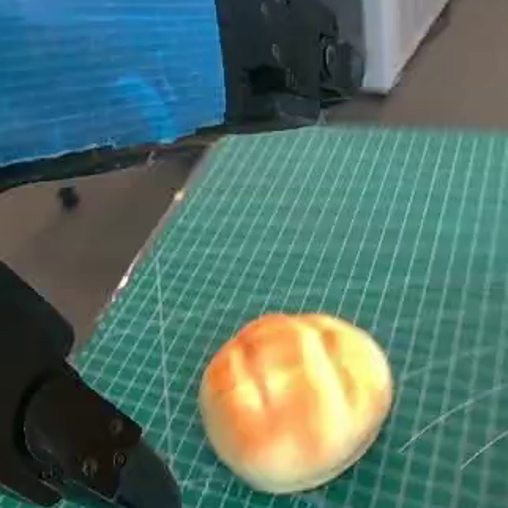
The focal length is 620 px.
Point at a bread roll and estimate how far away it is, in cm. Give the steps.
Position in the image: (295, 392)
Endpoints: (224, 461), (367, 334)
Size in the image = sqrt((367 - 224)**2 + (461 - 334)**2) = 191 px
Actual size ~ 7.8 cm
Depth = focal length * actual size / size in the image = 620 * 7.8 / 191 = 25.3 cm
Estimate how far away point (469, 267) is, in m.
0.322
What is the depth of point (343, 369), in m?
0.239
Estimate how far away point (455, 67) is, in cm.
170.0
